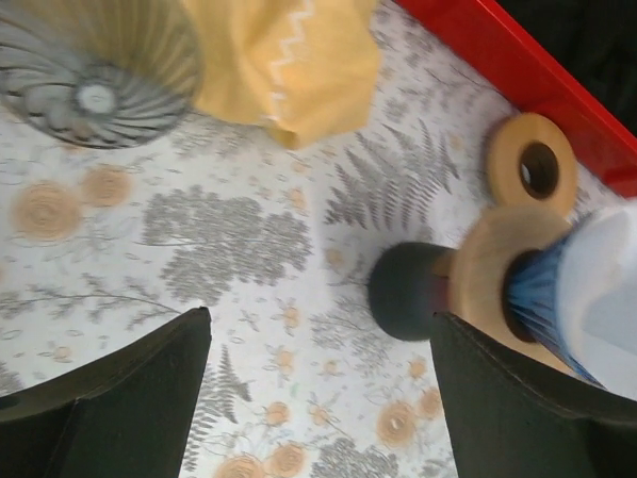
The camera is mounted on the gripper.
> How much more must the gripper move forward for its fingers to be level with the white paper coffee filter?
A: 4.8 centimetres
B: 22.8 centimetres
C: 2.2 centimetres
D: 10.5 centimetres
A
> Tell me whether the white paper coffee filter sits left of the fingers.
A: No
B: Yes
A
